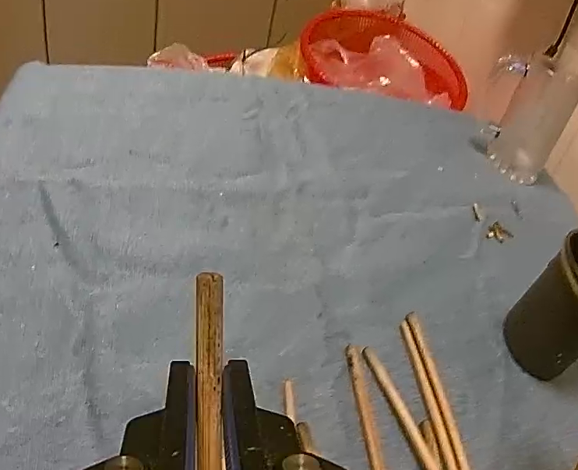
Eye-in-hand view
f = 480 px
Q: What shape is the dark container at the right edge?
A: Cylindrical
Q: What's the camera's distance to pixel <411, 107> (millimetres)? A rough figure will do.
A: 617 mm.
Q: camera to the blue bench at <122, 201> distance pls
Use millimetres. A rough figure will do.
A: It's 372 mm away.
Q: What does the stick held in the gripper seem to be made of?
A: Wood or bamboo
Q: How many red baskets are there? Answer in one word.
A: One
